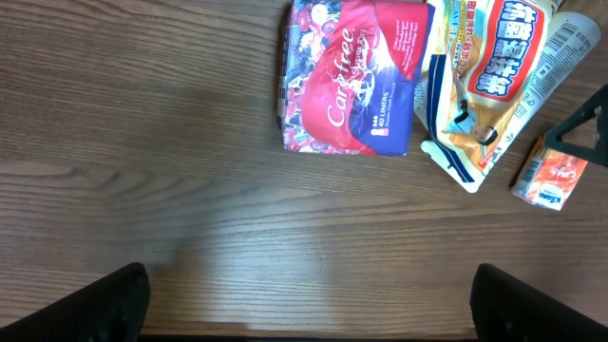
Ignoring sideways offset, the small orange packet is ahead of the fingertips along the gripper's axis by 9.5 in.
Compared with the jaws, the barcode at (560, 37) is off to the right.
Seen from the hand camera, aiming at the barcode at (560, 37) calls for a shift up.
